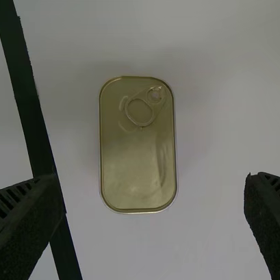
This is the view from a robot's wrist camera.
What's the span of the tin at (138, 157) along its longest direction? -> 10.0 cm
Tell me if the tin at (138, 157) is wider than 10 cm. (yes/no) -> no
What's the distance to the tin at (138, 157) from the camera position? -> 19.8 cm
